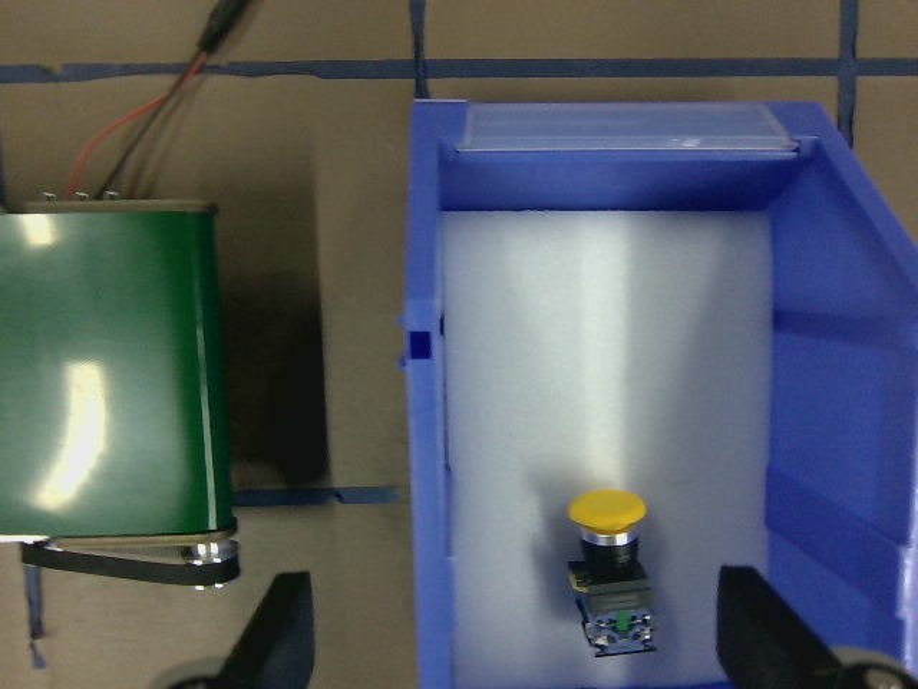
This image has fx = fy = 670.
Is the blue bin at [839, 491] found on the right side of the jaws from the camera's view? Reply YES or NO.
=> YES
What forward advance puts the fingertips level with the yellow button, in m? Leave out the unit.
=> 0.170
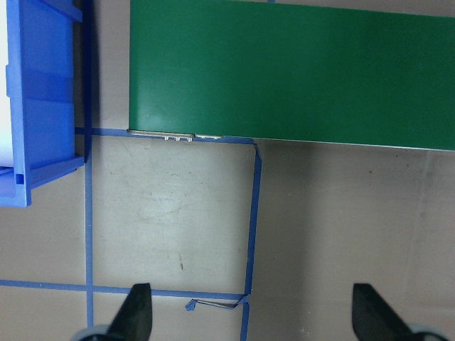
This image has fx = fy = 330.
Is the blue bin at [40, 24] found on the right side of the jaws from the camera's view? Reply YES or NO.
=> NO
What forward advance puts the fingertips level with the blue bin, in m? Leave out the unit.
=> 0.213
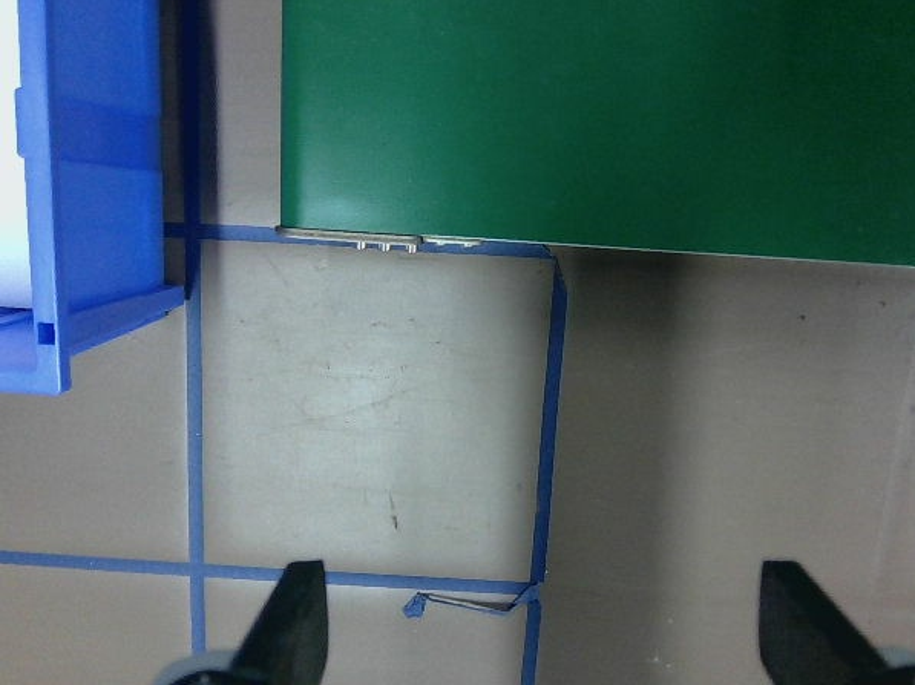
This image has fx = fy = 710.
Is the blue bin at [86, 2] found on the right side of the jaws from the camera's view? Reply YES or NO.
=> NO
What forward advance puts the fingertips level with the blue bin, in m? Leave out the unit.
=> 0.210
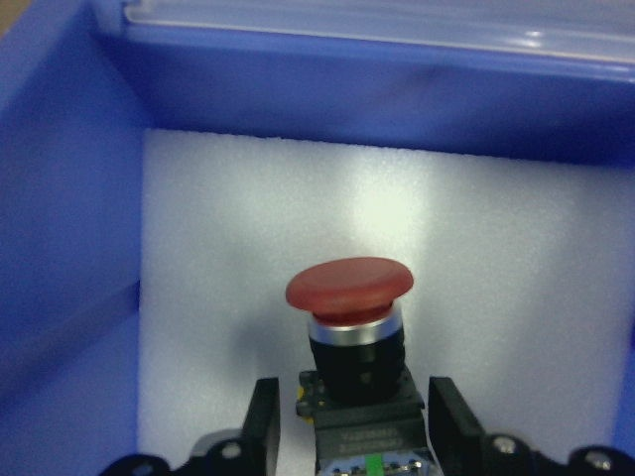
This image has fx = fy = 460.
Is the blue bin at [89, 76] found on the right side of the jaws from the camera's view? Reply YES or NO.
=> NO
